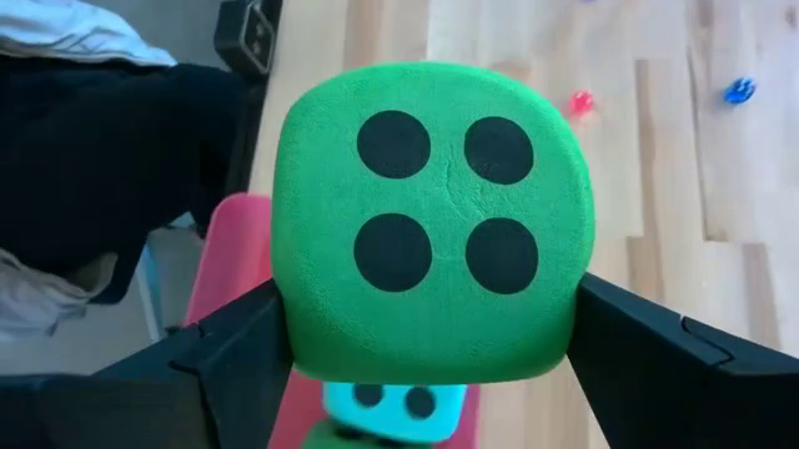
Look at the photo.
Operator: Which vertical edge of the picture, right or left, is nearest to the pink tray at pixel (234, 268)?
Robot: Left
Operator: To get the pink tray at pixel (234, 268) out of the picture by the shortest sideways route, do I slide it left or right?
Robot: Left
